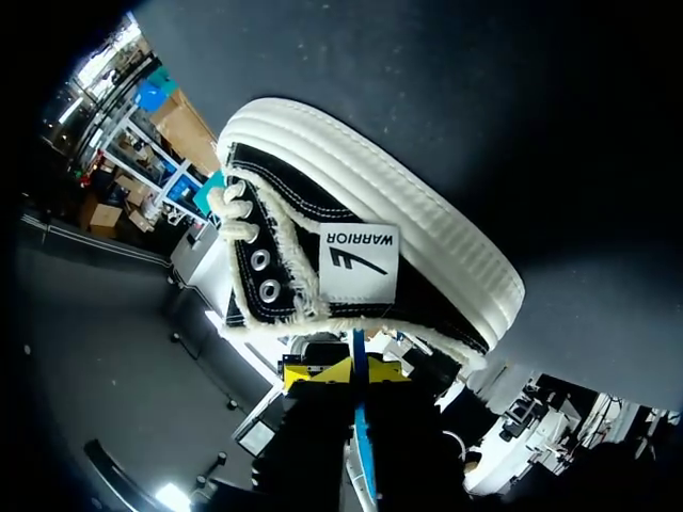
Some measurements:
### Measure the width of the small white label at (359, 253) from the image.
I'd say 34 millimetres.

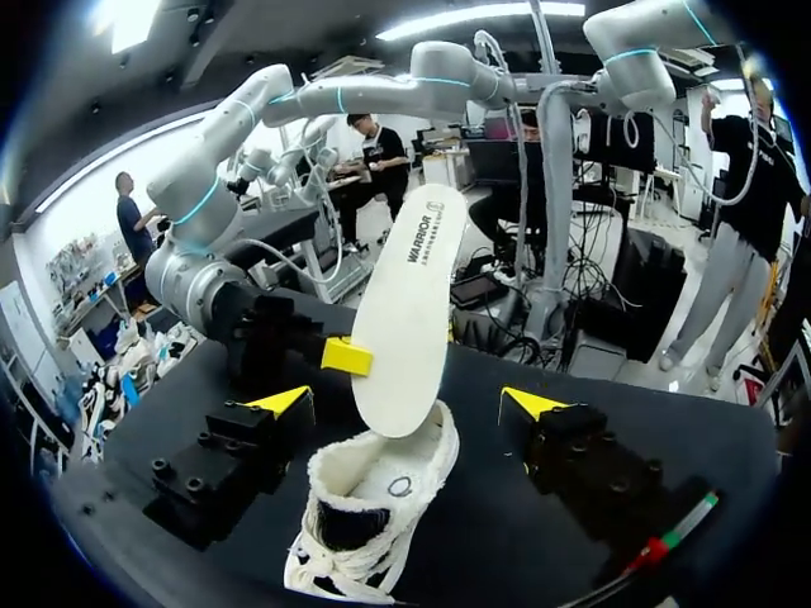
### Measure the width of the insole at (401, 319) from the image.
I'd say 75 millimetres.

